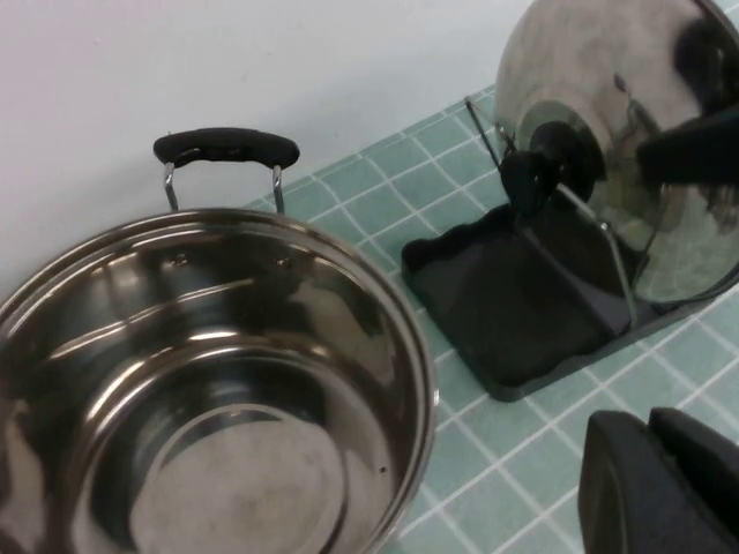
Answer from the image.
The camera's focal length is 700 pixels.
Tell me by how much the surface at (265,358) is farther from the camera than the lid near (599,69).
A) 17.3 centimetres
B) 8.8 centimetres
C) 34.0 centimetres
D) 66.8 centimetres
B)
What depth does the camera see the surface at (254,353) at?
A) 98.1 centimetres
B) 202.5 centimetres
C) 47.5 centimetres
C)
need distance the lid near (599,69) to the surface at (159,519)
A) 21.2 centimetres
B) 36.6 centimetres
B)
In the actual world, the surface at (353,64) is how far from the surface at (54,383)?
A) 32.3 centimetres
B) 69.0 centimetres
A)
What's the depth to the surface at (479,94)?
A) 125.7 centimetres
B) 67.7 centimetres
B)
How far away does the surface at (54,383) sit from the point where this was shot?
A) 40.4 centimetres
B) 8.7 centimetres
C) 18.7 centimetres
D) 4.0 centimetres
A)
Farther one, the surface at (355,270) or the surface at (353,64)?
A) the surface at (353,64)
B) the surface at (355,270)
A)
